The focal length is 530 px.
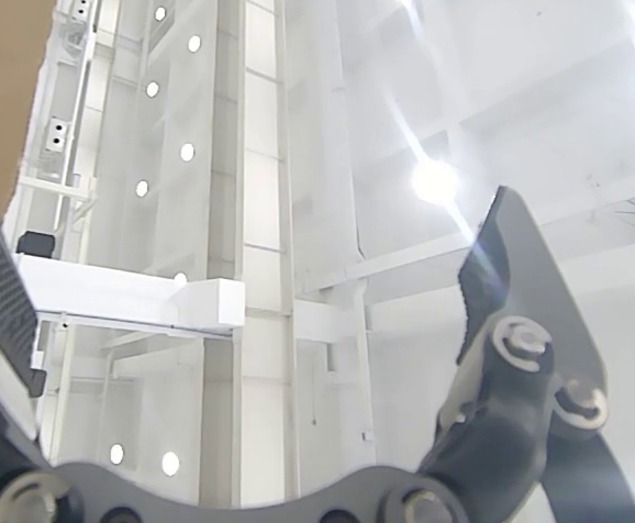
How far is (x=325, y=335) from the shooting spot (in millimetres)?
5006

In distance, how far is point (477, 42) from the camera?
13.569ft

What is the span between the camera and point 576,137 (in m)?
3.900

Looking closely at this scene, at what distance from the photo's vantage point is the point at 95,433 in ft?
20.365

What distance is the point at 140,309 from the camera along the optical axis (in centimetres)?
444.8

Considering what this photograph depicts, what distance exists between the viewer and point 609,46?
353.9cm

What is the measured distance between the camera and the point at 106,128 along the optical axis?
20.548ft

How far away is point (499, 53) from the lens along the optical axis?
4.026 meters
